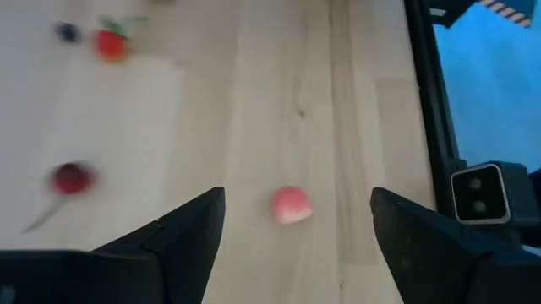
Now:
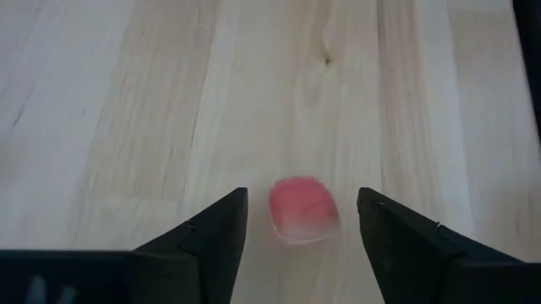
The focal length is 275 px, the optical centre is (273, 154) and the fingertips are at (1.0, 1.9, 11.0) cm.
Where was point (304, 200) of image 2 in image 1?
[292, 199]
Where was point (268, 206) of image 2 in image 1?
[270, 204]
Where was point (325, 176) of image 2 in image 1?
[303, 185]
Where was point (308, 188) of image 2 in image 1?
[294, 192]
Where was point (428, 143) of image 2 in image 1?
[363, 162]
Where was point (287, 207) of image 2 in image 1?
[282, 204]
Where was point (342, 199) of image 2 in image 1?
[314, 198]
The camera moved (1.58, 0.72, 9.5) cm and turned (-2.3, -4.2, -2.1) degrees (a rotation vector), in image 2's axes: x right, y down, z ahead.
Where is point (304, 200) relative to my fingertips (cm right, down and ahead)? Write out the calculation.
Same point in image 1: (292, 199)
Lens distortion: small
With the camera's turn undone = (292, 199) rotated by (2.3, 4.2, 2.1) degrees = (311, 189)
Disparity in y = 189 − 200 = -11 px
Pixels from centre = 189 − 154 = 35 px
Depth = (focal length × move down − pixels from centre × move ahead) ÷ disparity = (275 × 0.72 − 35 × 9.5) ÷ (-11) = (198 − 332.5) ÷ (-11) = -134.5 ÷ (-11) = 12.2 cm
Right of the camera = (x − centre x) × depth ÷ focal length = (304 − 273) × 12.2 ÷ 275 = 1.4 cm
Down from the camera = (y − centre y) × depth ÷ focal length = (200 − 154) × 12.2 ÷ 275 = 2.0 cm
From the fingertips = (right, down, depth) − fingertips = (1.4, 2.0, 12.2) − (1.0, 1.9, 11.0) = (0.4, 0.1, 1.2) cm
Between the fingers? maybe
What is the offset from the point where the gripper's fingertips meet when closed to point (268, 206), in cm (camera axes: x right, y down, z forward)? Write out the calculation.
Same point in image 1: (270, 204)
Lens distortion: small
With the camera's turn undone = (270, 204) rotated by (2.3, 4.2, 2.1) degrees = (289, 193)
Disparity in x = 289 − 268 = 21 px
Pixels from centre = 289 − 273 = 16 px
Depth = (focal length × move right − pixels from centre × move ahead) ÷ disparity = (275 × 1.58 − 16 × 9.5) ÷ 21 = (434.5 − 152) ÷ 21 = 282.5 ÷ 21 = 13.5 cm
Right of the camera = (x − centre x) × depth ÷ focal length = (268 − 273) × 13.5 ÷ 275 = -0.2 cm
Down from the camera = (y − centre y) × depth ÷ focal length = (206 − 154) × 13.5 ÷ 275 = 2.6 cm
From the fingertips = (right, down, depth) − fingertips = (-0.2, 2.6, 13.5) − (1.0, 1.9, 11.0) = (-1.2, 0.7, 2.5) cm
Between the fingers? no
